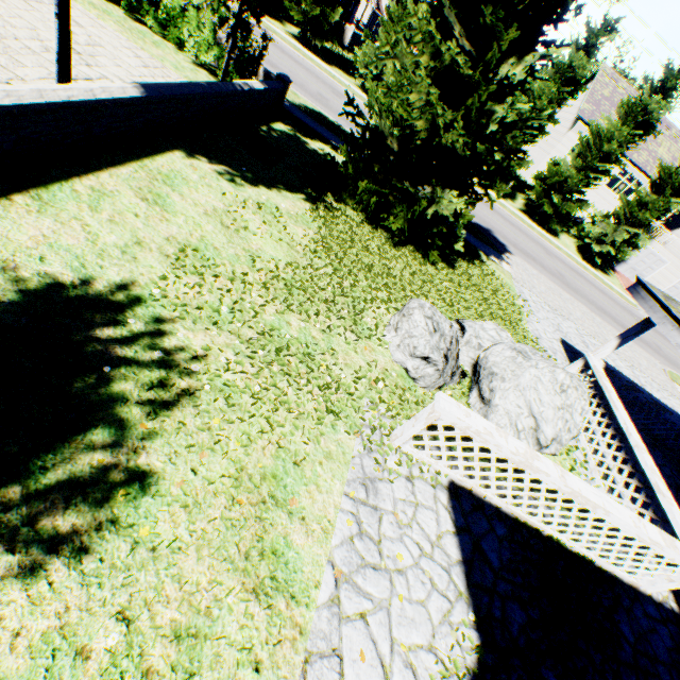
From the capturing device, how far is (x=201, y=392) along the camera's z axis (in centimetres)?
391

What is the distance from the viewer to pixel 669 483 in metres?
8.91

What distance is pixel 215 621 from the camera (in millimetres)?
2670

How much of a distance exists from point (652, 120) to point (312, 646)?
107 ft

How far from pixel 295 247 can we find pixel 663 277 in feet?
134

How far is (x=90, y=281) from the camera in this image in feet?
13.4

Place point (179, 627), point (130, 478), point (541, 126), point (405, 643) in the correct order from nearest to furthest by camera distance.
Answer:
point (179, 627) < point (130, 478) < point (405, 643) < point (541, 126)

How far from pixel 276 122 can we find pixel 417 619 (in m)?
12.9

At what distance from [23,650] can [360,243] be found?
26.4 feet

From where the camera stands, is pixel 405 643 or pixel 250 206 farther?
pixel 250 206

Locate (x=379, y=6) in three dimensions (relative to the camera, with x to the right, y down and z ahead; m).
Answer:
(6.09, -50.88, 51.94)

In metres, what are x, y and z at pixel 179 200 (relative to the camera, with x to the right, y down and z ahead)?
(-2.81, -2.44, 5.93)

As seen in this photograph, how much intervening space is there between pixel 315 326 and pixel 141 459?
124 inches

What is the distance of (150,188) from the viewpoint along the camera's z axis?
226 inches

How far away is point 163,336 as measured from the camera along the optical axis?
4109 mm

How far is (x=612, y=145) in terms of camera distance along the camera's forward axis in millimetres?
22438

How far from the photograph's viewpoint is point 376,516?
4.04 m

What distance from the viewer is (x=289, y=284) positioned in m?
5.95

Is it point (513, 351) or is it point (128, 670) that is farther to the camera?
point (513, 351)

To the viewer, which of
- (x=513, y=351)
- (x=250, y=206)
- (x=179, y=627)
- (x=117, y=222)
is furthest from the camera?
(x=250, y=206)

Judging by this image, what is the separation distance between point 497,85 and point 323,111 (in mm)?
9309

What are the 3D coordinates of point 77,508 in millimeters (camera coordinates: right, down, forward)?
(-2121, 1358, 2742)
